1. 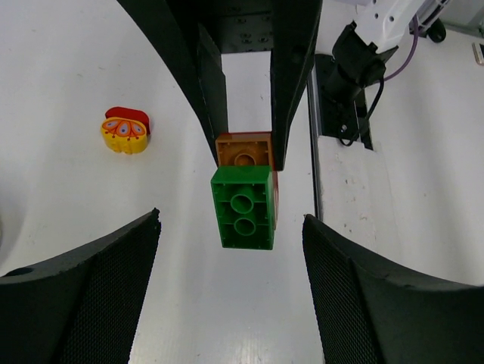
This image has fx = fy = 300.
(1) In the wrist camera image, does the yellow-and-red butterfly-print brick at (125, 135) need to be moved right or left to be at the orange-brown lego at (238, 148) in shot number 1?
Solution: right
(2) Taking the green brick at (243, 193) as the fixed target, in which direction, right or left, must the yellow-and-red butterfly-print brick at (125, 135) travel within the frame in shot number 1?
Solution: right
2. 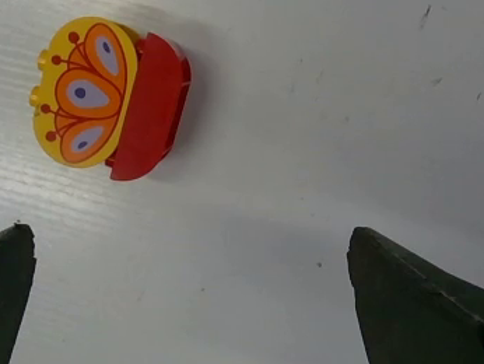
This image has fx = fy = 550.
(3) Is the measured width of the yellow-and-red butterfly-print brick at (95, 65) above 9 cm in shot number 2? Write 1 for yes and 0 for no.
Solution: 0
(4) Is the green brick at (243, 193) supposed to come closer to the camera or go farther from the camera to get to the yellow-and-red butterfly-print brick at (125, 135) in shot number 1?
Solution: farther
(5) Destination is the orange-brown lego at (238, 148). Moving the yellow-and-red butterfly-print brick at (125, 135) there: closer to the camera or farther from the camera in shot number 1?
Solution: closer
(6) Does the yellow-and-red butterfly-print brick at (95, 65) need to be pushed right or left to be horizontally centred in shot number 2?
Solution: right
